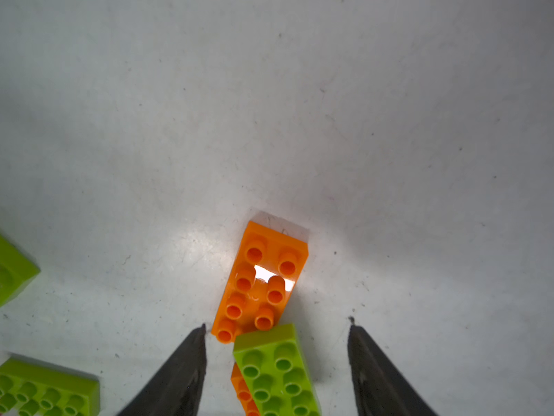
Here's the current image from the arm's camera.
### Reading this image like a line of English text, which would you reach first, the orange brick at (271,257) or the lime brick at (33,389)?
the lime brick

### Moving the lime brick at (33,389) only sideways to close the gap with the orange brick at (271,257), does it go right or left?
right

